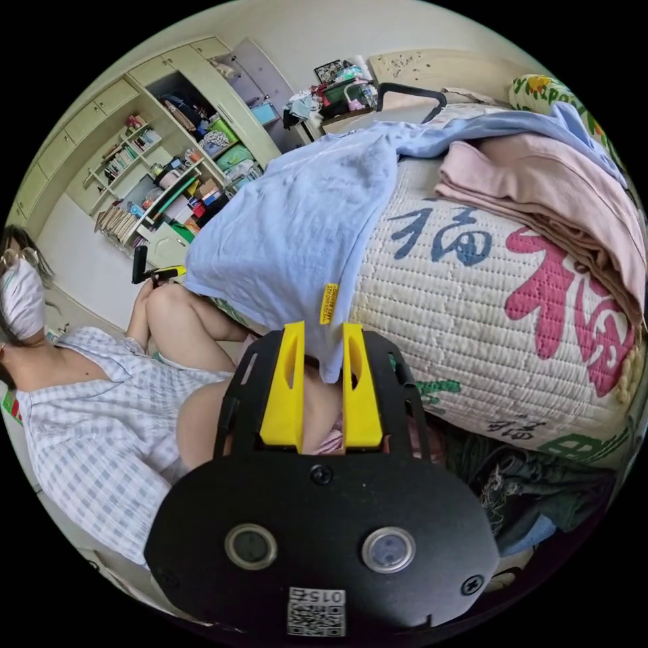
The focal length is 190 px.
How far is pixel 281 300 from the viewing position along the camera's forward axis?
9.50 inches

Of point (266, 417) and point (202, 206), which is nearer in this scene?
point (266, 417)

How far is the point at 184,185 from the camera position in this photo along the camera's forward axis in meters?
1.327

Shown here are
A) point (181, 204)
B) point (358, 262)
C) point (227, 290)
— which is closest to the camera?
point (358, 262)

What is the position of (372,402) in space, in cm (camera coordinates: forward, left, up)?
(7.0, -1.9, -2.9)

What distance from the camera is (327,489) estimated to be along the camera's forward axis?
4.0cm

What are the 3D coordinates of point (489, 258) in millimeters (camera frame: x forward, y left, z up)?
(116, -137, 57)

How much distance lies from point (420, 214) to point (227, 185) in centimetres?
172.5

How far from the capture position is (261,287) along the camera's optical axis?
25.4 centimetres

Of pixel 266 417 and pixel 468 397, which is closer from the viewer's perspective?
pixel 266 417

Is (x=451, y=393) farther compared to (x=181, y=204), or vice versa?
(x=181, y=204)

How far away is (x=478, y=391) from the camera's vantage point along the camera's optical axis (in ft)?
0.410

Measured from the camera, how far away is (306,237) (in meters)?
0.204

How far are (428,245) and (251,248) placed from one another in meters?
0.236

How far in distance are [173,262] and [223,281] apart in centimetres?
189.9

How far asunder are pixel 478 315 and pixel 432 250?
0.069m

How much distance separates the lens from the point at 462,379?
133 mm

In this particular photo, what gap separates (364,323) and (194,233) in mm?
2481

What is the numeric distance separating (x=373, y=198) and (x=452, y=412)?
25.0 cm

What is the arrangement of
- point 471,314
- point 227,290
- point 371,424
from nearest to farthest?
point 371,424 → point 471,314 → point 227,290

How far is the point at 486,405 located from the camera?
0.124m

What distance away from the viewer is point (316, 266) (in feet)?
0.628

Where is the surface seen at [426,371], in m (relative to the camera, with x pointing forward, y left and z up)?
(0.155, -0.091, -0.039)
